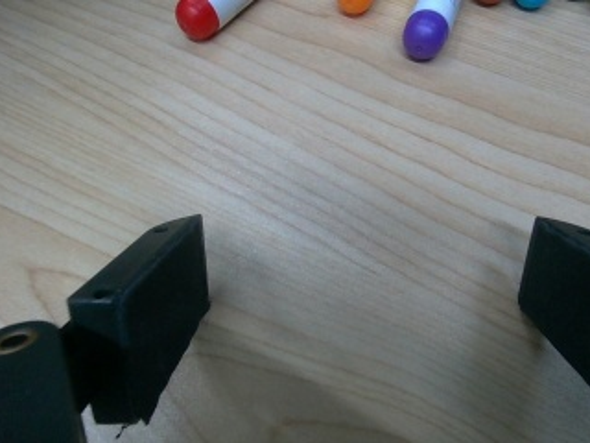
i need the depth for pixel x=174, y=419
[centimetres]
Somewhere near 9.2 cm.
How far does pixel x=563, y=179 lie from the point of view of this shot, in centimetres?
About 11.2 cm.
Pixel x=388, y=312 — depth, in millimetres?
Around 99 mm.
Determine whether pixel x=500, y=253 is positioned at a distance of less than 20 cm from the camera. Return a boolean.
true
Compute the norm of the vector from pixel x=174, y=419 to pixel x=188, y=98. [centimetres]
That's roughly 9.7 cm.
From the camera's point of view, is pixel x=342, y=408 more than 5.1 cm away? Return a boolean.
true
